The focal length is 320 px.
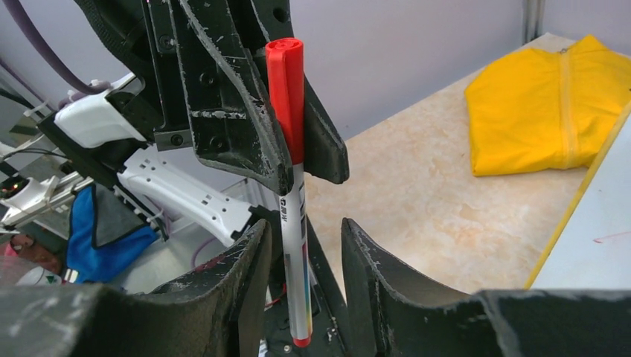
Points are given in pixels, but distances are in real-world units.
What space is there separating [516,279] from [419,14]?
1.850 ft

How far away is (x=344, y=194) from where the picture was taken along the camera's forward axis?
2.139ft

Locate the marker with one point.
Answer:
(297, 187)

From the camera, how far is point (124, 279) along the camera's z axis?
2.338 feet

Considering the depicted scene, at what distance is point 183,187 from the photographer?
0.467 meters

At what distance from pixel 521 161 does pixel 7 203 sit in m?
1.447

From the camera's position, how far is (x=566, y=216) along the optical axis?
1.042ft

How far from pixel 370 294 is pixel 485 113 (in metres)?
0.630

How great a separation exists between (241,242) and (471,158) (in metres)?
0.563

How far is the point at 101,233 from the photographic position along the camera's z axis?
2.462 feet

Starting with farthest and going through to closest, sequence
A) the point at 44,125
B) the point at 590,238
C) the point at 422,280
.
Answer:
the point at 44,125, the point at 590,238, the point at 422,280

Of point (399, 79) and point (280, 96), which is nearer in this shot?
point (280, 96)

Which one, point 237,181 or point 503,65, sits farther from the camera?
point 237,181

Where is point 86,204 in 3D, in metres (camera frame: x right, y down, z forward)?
(-0.574, 0.061, 0.798)

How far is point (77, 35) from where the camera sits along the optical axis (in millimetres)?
526

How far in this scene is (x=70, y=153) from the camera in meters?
0.429

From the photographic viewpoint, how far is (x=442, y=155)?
2.049 feet

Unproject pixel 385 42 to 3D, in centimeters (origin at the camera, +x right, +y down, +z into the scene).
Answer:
(15.5, -30.6, 71.0)
